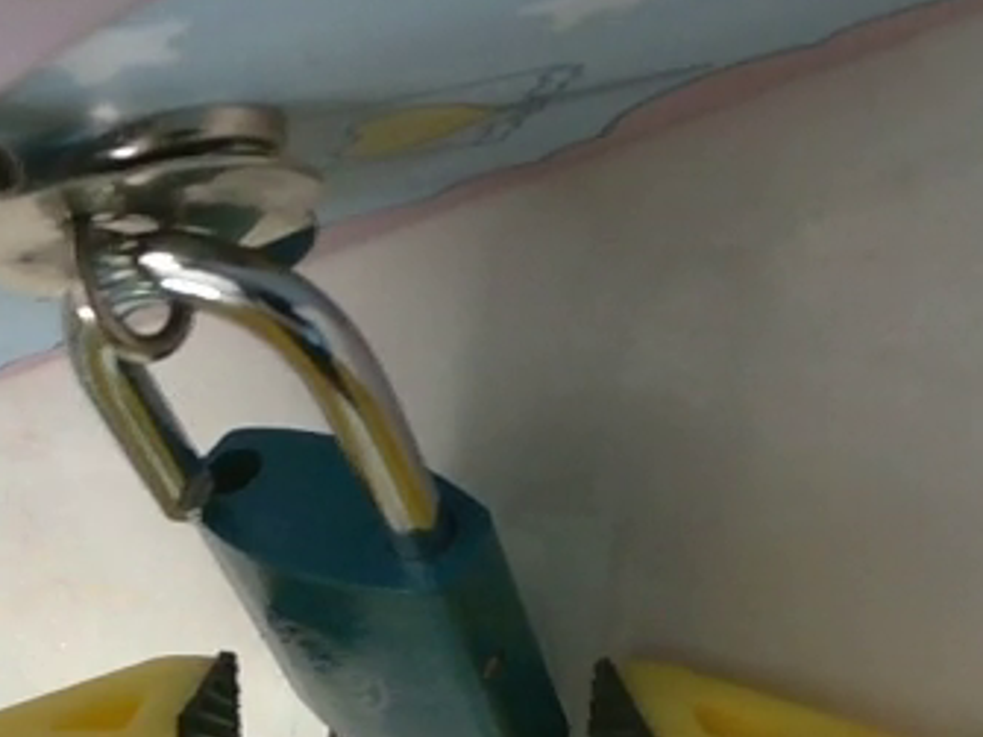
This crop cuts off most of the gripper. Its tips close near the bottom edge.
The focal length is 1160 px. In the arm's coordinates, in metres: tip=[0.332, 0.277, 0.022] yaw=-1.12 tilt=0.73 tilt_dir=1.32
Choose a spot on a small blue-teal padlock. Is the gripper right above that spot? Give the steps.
Small blue-teal padlock: pixel (382, 612)
Going straight down, the gripper lands at: (418, 715)
Error right in the image: about 0.007 m (measured in the arm's xy plane; from this camera angle, the point appears left of the landing spot)
Error up in the image: about 0.013 m
Image right, in the arm's axes = (cos(yaw), sin(yaw)) = (cos(-1.12), sin(-1.12)) = (0.436, -0.900)
Image up, in the arm's axes = (-sin(yaw), cos(yaw)) = (0.900, 0.436)
Move = error right * image right + error up * image up = 0.007 * (0.436, -0.900) + 0.013 * (0.900, 0.436) = (0.015, -0.001) m
Target = tip + move = (0.332, 0.277) + (0.015, -0.001) = (0.347, 0.276) m
Length of the move = sqrt(0.015^2 + (-0.001)^2) = 0.015 m
Lined up (within 0.02 m)? 0.015 < 0.02, so yes
